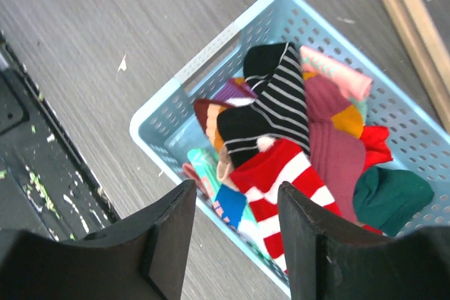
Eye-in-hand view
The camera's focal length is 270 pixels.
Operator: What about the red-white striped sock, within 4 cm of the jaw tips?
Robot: no
